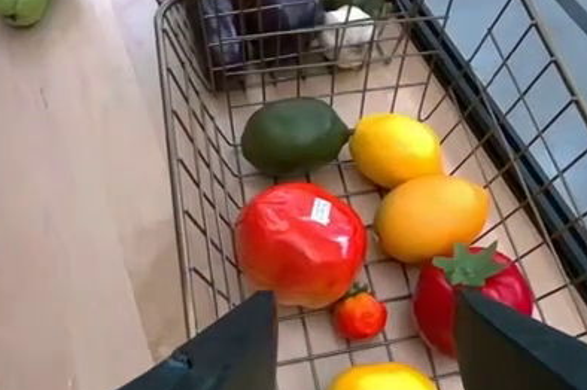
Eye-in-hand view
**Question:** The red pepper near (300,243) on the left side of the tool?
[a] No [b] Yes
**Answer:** b

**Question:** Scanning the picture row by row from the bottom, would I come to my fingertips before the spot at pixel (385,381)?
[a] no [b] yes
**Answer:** a

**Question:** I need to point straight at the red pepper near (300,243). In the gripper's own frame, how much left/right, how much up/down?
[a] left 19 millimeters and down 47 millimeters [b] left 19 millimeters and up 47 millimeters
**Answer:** a

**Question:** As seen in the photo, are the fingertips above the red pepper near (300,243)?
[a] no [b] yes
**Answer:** a

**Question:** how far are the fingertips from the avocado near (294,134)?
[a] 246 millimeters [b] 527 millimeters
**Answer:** a

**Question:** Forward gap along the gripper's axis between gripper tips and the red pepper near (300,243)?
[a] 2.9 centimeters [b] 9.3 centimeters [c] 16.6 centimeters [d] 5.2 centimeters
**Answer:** c

